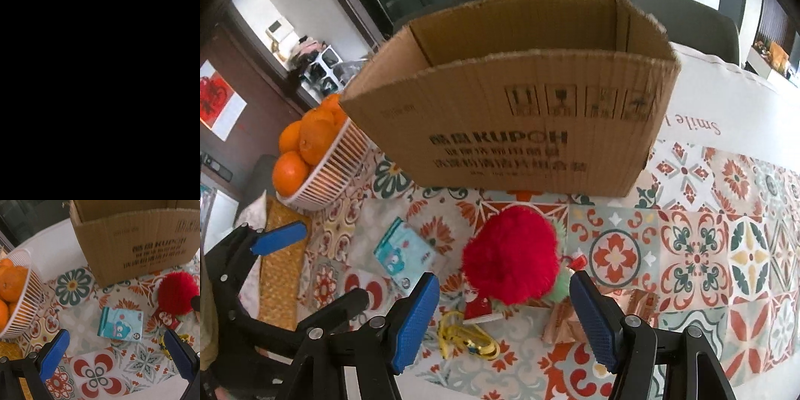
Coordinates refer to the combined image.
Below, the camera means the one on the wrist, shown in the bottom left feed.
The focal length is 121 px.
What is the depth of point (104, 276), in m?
0.205
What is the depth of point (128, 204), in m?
0.212
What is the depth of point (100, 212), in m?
0.214
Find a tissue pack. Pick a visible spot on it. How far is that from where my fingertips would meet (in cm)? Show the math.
Where the fingertips would meet: at (116, 328), depth ≈ 13.1 cm
Tissue pack: at (121, 324), depth ≈ 18.8 cm
Forward = object depth - fingertip depth = 18.8 - 13.1 = 5.7 cm
Right of the fingertips ≈ 0.8 cm
Down from the fingertips ≈ 0.9 cm
Straight-line distance = sqrt(forward^2 + right^2 + down^2) = sqrt(5.7^2 + 0.8^2 + 0.9^2) = 5.8 cm
